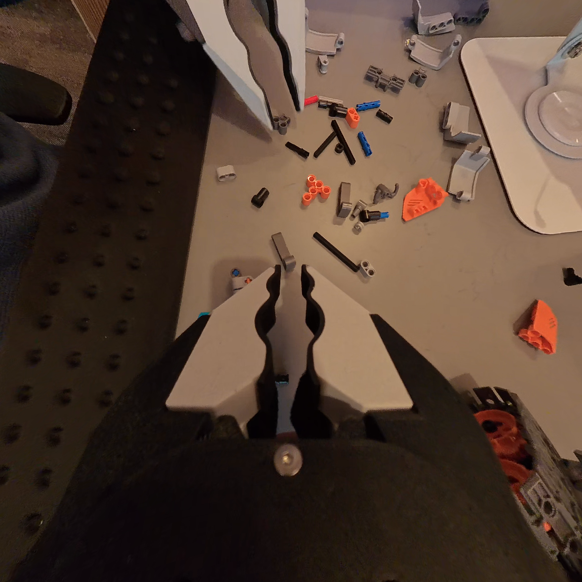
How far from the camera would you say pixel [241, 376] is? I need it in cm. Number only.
7.1

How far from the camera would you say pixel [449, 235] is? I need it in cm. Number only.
21.5

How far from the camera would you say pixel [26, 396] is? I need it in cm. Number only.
14.5

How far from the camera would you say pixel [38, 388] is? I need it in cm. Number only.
14.6

